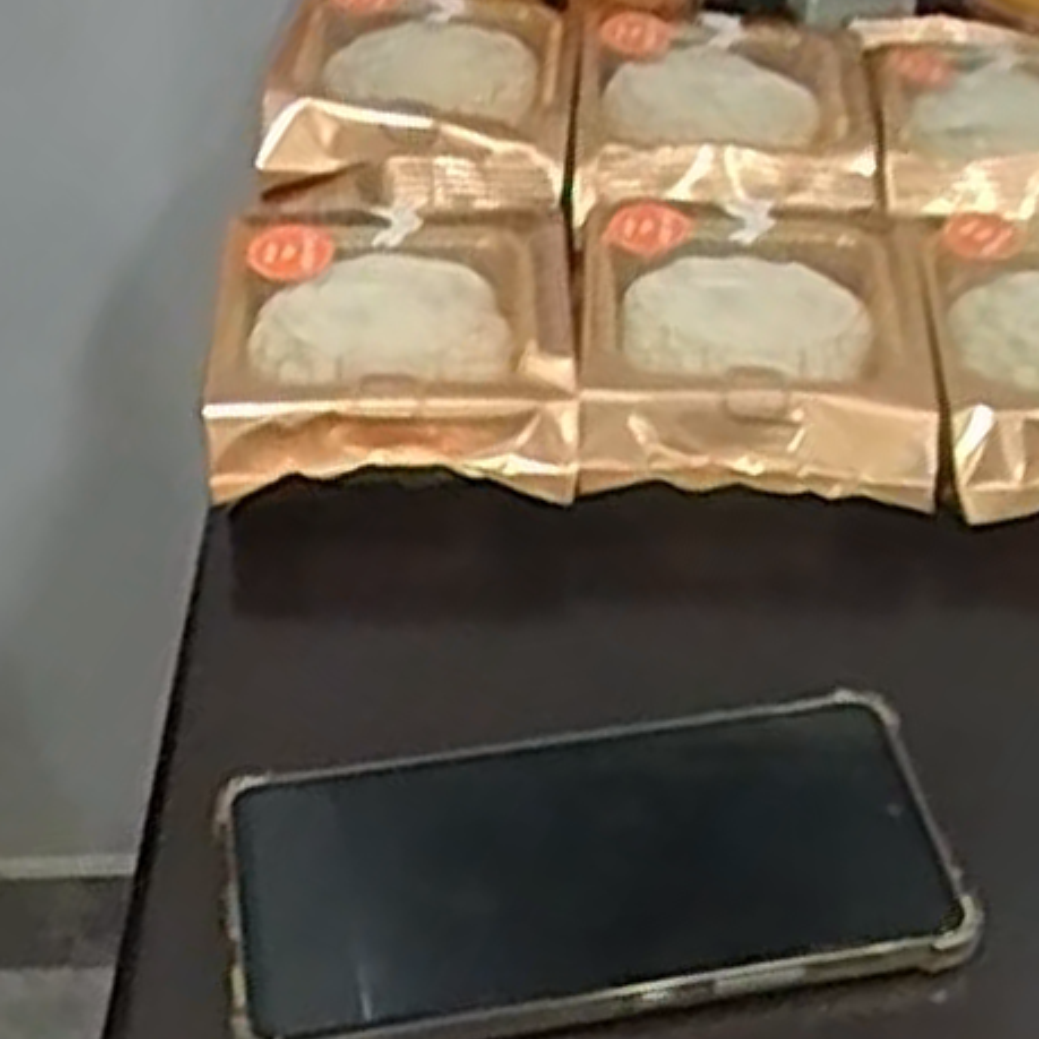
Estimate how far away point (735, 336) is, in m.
0.484
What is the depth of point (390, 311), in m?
0.478
